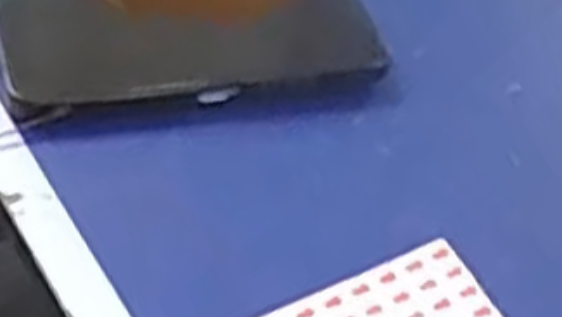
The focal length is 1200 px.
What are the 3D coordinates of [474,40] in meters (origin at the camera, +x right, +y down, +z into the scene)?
(0.088, -0.054, 0.561)

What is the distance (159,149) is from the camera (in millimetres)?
484

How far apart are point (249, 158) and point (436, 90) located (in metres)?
0.094

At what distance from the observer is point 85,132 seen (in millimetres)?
477

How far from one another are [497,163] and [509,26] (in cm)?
9.2

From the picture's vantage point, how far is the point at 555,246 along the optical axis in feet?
1.592

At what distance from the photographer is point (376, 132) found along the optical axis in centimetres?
50.6

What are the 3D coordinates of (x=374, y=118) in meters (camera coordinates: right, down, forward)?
(0.039, -0.017, 0.510)

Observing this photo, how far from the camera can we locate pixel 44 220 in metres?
0.452

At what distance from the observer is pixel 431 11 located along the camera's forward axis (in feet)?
1.866

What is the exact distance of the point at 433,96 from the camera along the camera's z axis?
52.8cm

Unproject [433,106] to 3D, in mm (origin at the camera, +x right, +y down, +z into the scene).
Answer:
(65, -22, 523)

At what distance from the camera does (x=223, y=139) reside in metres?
0.492

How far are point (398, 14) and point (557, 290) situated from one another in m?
0.156

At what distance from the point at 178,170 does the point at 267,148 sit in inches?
1.50

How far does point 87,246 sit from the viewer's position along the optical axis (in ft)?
1.515

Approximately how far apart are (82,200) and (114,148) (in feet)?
0.082
